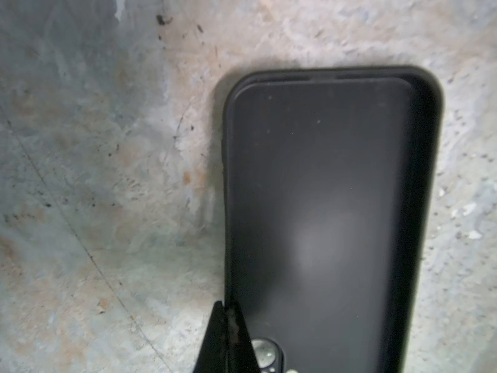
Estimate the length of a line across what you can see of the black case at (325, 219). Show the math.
True size ≈ 8.5 cm
Edges: (225, 219), (424, 219)
Size in the image = 424 − 225 = 199 px
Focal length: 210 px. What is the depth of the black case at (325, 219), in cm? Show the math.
Depth = focal length × true size ÷ size in the image = 210 × 8.5 ÷ 199 = 9.0 cm
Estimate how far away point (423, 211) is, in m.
0.088
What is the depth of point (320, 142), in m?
0.085
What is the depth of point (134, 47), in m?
0.082
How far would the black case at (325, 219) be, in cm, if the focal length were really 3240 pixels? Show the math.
Depth = focal length × true size ÷ size in the image = 3240 × 8.5 ÷ 199 = 138.4 cm
